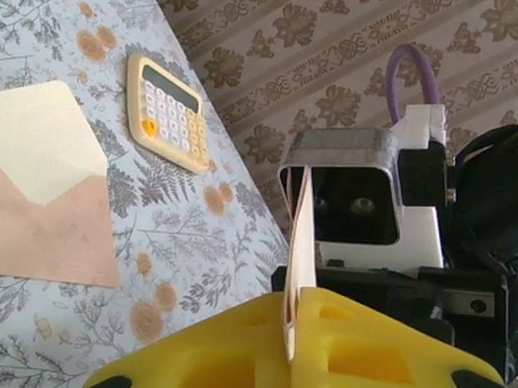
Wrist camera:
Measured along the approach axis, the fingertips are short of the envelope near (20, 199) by 26.6 centimetres.
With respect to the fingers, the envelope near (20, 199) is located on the left.
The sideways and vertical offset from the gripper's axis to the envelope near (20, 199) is 20.8 centimetres to the left and 15.3 centimetres down.
